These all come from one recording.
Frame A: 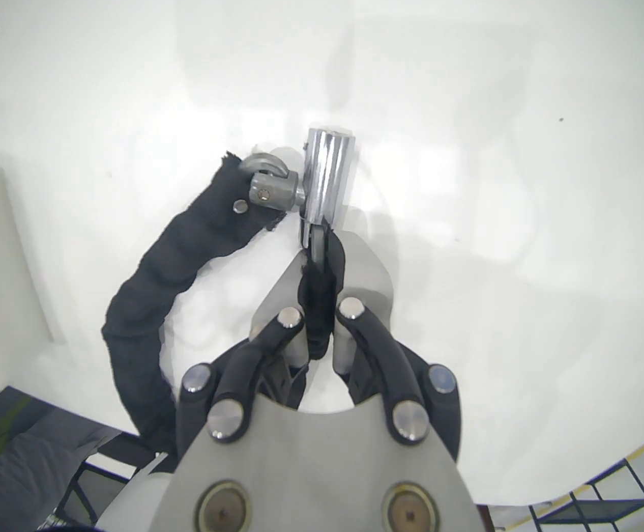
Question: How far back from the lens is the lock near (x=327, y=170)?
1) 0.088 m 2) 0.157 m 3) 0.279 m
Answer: 1

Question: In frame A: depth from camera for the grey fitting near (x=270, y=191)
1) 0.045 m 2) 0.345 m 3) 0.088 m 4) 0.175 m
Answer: 3

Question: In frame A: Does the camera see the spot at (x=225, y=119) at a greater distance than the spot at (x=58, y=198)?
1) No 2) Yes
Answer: 1

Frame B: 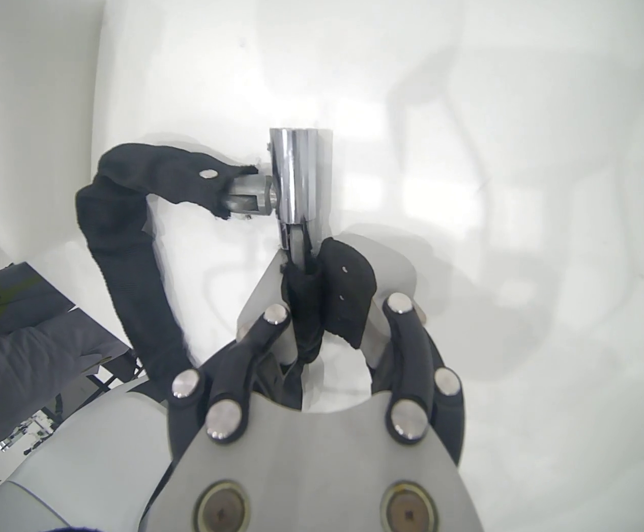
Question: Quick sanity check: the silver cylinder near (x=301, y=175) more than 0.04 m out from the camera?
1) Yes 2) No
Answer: 1

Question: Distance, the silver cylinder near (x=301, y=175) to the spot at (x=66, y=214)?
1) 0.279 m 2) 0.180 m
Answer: 2

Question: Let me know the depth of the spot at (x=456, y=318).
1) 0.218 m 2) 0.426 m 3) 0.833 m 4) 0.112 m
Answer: 4

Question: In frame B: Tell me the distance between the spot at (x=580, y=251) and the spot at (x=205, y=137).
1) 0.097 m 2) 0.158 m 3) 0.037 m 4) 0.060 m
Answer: 2

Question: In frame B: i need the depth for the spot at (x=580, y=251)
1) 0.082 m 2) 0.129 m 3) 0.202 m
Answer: 1

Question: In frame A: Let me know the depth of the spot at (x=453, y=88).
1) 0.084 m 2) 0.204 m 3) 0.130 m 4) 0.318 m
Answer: 1

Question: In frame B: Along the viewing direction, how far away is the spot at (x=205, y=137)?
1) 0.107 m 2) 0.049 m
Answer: 1

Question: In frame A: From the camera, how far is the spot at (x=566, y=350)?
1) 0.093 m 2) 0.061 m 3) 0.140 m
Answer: 3

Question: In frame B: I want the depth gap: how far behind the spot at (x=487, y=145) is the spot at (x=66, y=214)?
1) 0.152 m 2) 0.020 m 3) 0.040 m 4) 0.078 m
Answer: 4

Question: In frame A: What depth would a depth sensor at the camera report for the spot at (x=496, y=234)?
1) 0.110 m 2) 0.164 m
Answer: 1

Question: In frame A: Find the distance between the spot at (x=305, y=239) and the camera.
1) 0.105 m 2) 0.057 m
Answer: 1

